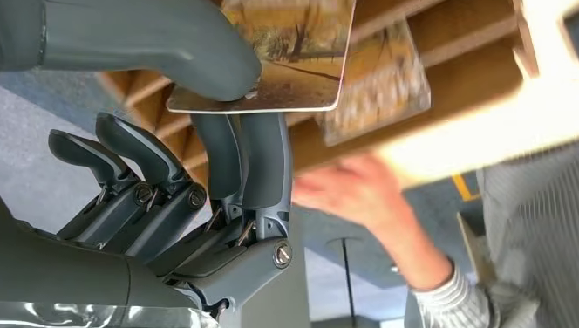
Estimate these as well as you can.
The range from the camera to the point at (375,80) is 213 millimetres.
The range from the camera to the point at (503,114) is 364 millimetres.
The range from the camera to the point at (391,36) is 218 millimetres.
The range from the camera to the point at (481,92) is 206 millimetres.
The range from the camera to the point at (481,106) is 204 millimetres.
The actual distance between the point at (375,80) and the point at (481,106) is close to 56 millimetres.
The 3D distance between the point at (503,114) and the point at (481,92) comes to 186 millimetres.
